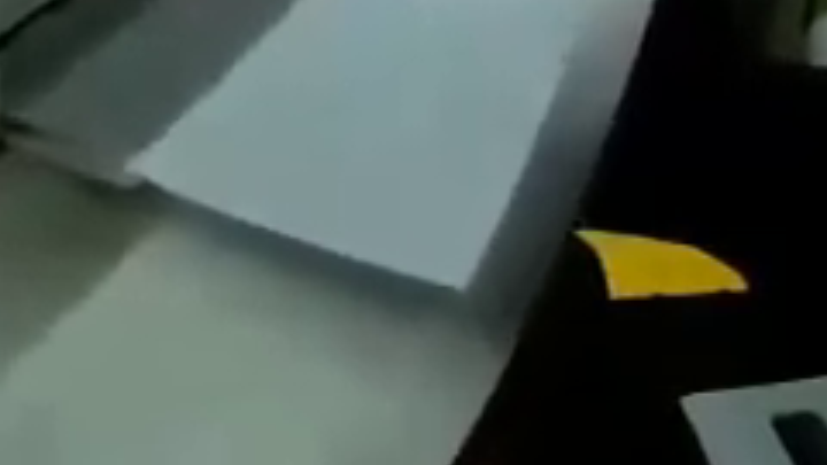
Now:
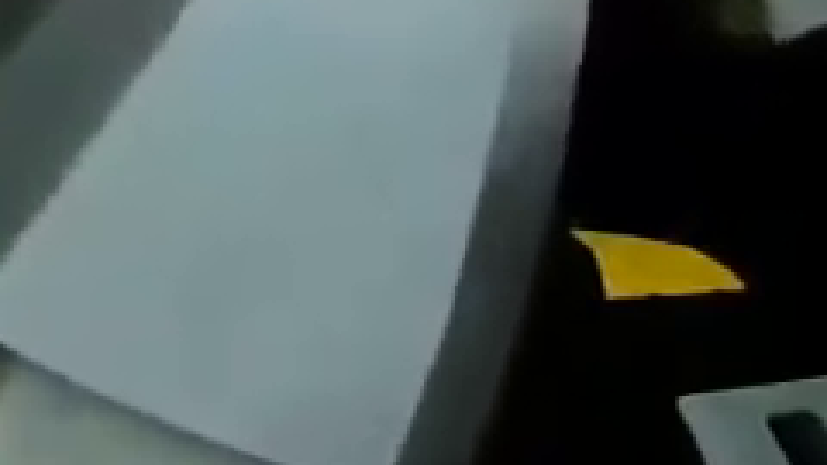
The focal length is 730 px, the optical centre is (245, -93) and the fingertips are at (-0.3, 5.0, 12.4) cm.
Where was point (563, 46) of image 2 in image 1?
[627, 35]
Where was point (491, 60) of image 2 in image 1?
[570, 17]
